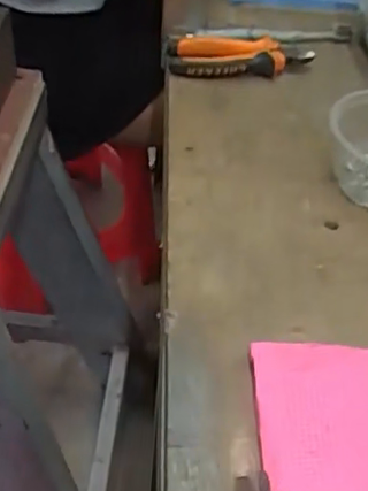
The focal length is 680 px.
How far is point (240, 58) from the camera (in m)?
0.701
